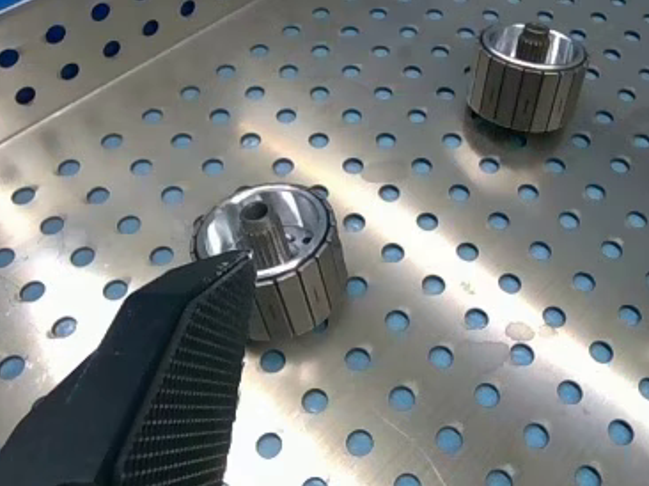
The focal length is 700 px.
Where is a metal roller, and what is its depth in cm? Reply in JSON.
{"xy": [281, 222], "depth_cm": 18.8}
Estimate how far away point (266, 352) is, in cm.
19.1
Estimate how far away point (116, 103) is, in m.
0.245
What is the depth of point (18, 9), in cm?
20.9
